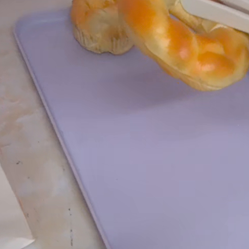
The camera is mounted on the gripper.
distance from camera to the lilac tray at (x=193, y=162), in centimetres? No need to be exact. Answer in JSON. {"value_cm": 37}
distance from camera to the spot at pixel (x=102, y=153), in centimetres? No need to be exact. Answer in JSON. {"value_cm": 37}
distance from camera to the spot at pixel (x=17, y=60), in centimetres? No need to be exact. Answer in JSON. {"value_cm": 45}
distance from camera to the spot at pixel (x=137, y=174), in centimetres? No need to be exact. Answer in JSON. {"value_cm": 36}
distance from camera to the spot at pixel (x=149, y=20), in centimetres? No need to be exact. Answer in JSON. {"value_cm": 23}
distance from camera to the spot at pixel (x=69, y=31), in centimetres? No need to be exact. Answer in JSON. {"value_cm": 49}
